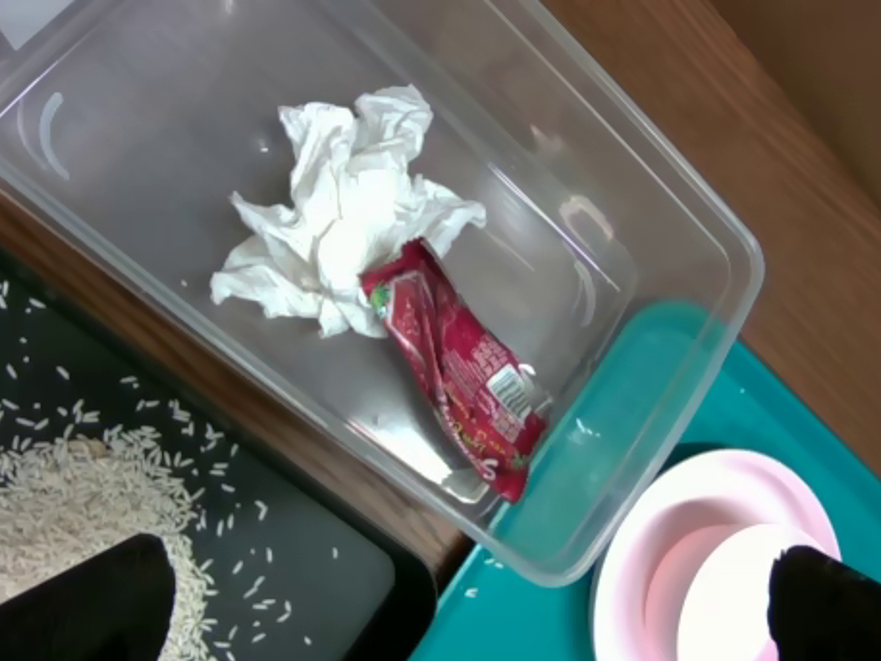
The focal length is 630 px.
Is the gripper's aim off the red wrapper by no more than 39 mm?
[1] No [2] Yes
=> 1
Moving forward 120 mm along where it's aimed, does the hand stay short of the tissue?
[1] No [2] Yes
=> 2
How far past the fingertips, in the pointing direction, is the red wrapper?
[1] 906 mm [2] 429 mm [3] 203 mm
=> 3
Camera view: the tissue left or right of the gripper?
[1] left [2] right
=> 1
